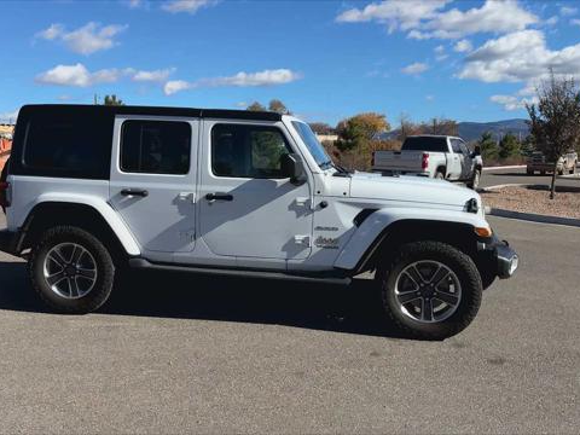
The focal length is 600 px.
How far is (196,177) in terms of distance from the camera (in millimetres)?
5252

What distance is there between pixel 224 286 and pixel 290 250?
1694 mm

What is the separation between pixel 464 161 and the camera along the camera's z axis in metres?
20.3

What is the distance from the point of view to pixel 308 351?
4.70 meters

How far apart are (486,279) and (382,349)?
1384 mm

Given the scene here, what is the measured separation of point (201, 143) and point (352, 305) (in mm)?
2232

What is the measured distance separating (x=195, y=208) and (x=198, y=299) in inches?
49.6

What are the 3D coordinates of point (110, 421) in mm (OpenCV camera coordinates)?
(-1040, 1180, 3447)

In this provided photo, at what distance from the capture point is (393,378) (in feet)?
13.8

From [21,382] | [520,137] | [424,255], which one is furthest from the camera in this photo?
[520,137]

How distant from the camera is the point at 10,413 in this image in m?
3.49

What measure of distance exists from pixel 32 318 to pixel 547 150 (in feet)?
55.9

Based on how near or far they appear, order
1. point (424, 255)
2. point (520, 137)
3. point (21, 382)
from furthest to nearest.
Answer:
point (520, 137)
point (424, 255)
point (21, 382)

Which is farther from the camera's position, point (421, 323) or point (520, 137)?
point (520, 137)

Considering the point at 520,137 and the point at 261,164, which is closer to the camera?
the point at 261,164

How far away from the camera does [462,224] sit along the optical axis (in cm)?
498

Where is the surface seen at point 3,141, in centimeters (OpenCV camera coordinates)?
(-1362, -359, 2803)

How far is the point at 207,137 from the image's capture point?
5260mm

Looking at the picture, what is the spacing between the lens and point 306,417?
3.56 meters

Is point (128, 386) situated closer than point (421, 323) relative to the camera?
Yes

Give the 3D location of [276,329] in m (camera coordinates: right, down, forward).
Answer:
(-0.12, 0.97, 5.21)

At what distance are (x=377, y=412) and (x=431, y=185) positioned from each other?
2.24 m

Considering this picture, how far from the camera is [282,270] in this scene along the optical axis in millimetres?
5216
